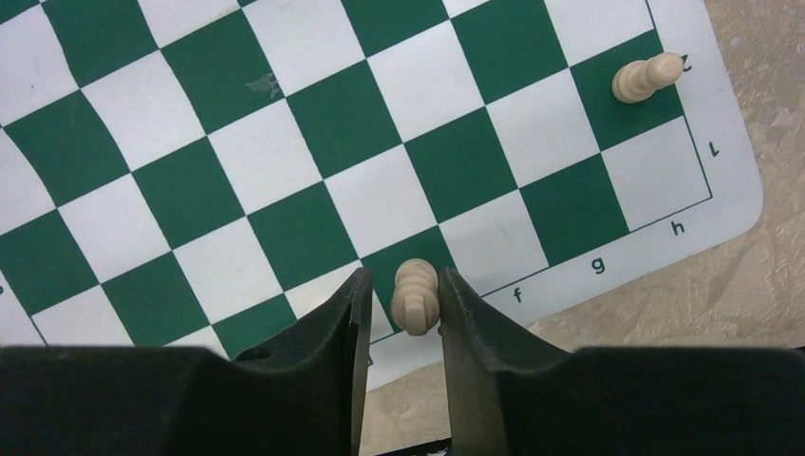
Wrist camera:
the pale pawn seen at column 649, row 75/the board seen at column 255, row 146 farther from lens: The board
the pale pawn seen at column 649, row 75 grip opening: 1.2 cm
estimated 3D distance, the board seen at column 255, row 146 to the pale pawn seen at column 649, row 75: 15.3 cm
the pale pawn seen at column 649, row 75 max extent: 2.6 cm
